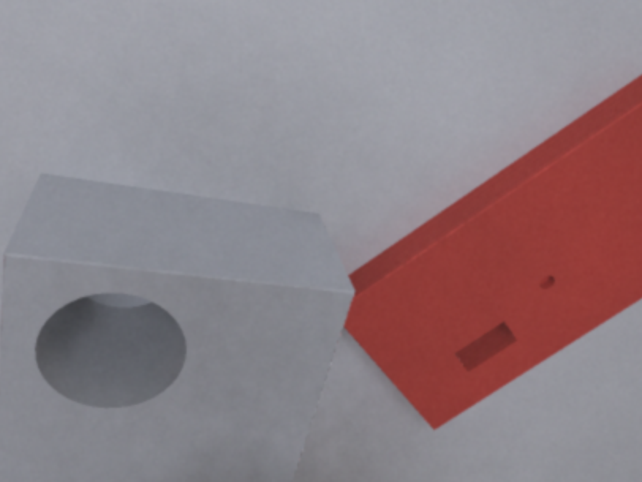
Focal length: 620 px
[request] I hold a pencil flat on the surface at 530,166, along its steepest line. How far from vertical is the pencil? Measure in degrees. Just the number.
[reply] 1
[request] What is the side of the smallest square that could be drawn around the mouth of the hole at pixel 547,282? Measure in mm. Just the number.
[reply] 6
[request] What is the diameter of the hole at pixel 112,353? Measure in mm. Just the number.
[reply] 36
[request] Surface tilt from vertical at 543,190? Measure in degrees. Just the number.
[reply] 90
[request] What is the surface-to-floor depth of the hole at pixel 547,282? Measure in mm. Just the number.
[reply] 3
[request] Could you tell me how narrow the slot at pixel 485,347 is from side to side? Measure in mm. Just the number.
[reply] 12
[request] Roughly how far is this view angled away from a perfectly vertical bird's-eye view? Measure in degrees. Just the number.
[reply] 32
